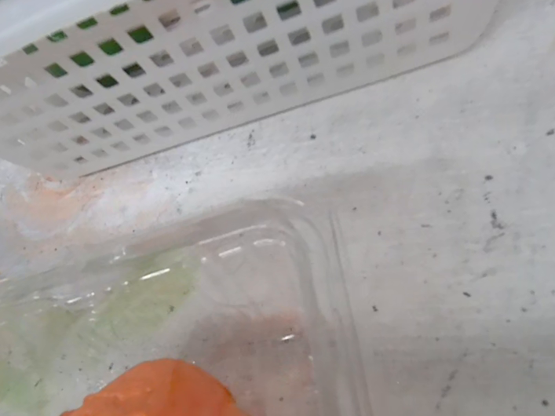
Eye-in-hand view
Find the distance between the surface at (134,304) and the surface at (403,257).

approx. 0.104 meters

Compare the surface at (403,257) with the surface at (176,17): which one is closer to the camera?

the surface at (176,17)

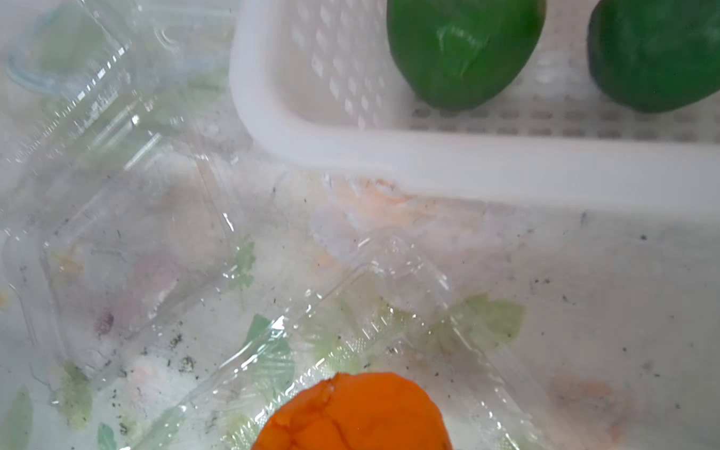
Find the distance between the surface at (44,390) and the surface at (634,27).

approx. 0.367 meters

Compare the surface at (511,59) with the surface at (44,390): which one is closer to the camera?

the surface at (511,59)

